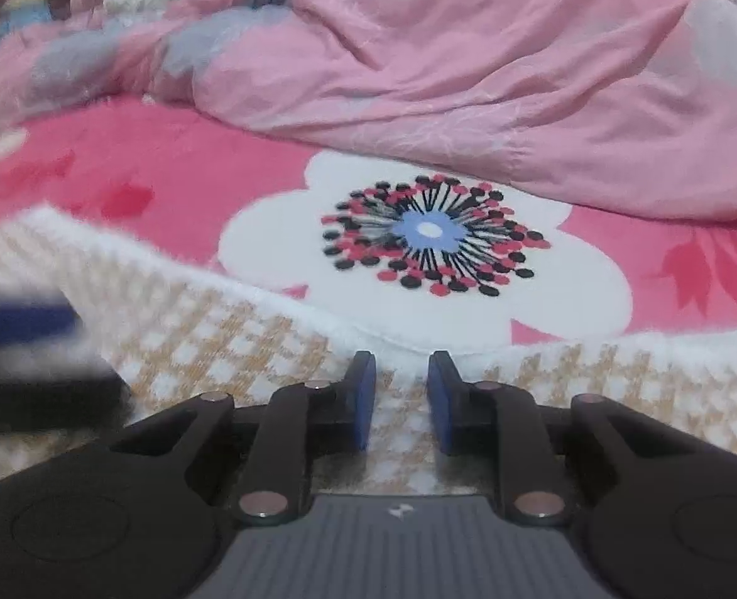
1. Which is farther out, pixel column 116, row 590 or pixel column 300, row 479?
Pixel column 300, row 479.
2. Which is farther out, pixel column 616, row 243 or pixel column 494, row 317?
Pixel column 616, row 243.
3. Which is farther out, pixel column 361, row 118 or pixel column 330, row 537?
Pixel column 361, row 118.
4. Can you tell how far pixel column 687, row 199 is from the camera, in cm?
27.6cm.
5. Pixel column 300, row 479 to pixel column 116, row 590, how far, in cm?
3.1cm.
